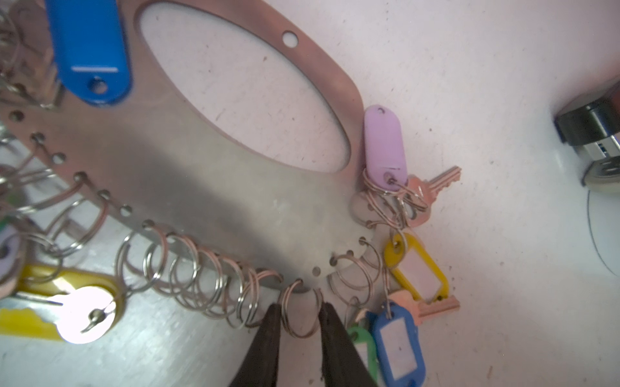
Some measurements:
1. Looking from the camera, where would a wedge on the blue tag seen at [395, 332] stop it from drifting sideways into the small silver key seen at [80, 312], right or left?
left
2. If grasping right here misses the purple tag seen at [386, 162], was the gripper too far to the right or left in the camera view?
left
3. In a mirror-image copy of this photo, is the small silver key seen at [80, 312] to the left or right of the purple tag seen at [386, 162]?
right
